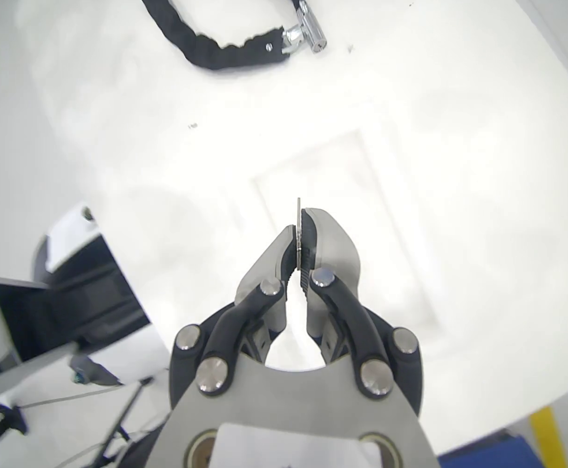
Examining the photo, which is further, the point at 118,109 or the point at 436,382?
the point at 118,109

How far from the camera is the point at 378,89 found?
222 mm

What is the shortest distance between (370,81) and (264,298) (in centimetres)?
25.3

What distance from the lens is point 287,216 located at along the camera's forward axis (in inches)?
10.17

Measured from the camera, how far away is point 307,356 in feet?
0.890

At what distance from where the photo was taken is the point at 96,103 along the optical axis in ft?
1.007

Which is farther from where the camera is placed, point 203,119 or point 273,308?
point 203,119

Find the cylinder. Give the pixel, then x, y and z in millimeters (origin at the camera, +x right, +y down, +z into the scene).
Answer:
(312, 29), at (31, -217, 219)

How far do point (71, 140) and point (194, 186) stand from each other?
236 mm

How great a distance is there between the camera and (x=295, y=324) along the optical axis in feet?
0.882

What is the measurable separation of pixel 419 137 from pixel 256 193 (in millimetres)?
184

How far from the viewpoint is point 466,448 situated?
0.795ft

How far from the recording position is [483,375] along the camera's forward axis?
23.0cm

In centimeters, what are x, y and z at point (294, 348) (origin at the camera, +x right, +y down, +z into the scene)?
(1.6, 13.9, 27.4)

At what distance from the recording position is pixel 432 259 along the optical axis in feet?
0.753

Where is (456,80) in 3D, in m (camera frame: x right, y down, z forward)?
(0.176, -0.156, 0.205)

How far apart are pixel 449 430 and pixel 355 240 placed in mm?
250

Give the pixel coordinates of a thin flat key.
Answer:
(299, 209)
